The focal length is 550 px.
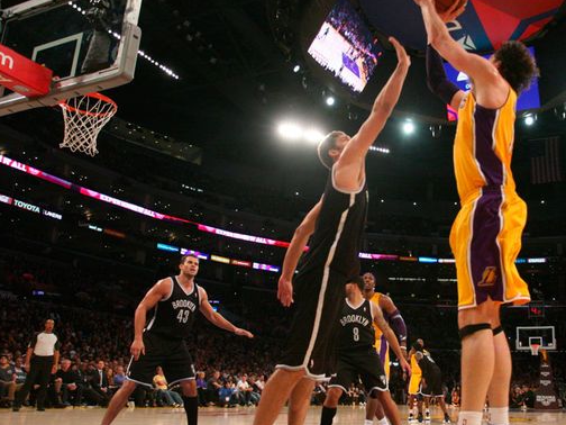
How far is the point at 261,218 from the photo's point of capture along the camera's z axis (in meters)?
37.2

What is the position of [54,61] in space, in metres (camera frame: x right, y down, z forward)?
(-3.24, -2.20, 8.89)

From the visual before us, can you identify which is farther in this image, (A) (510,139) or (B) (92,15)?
(B) (92,15)

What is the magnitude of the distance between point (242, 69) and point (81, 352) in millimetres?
12075

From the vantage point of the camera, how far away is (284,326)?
3567 cm

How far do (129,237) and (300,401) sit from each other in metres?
31.0

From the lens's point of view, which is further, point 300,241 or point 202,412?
point 202,412

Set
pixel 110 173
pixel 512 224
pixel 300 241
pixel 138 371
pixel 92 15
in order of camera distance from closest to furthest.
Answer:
pixel 512 224, pixel 300 241, pixel 138 371, pixel 92 15, pixel 110 173

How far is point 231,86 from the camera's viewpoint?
24889mm

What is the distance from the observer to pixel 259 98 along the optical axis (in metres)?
24.3

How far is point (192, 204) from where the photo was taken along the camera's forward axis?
35354 mm

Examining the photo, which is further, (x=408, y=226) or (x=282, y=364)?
(x=408, y=226)

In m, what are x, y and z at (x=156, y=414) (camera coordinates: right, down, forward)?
(-2.86, 4.74, 13.55)

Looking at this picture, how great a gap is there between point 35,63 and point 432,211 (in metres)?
34.5

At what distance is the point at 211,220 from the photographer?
3601 cm

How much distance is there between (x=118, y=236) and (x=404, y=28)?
80.7 feet

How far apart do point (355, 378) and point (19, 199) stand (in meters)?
26.5

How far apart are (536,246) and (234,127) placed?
22.7 meters

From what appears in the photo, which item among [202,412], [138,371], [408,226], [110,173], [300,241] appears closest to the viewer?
[300,241]

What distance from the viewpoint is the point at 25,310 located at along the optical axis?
2393 cm

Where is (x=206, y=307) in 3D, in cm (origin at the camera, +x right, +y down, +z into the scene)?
(-83, 108, 645)

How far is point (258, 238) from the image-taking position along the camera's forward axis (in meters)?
37.1

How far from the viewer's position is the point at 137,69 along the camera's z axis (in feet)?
77.8
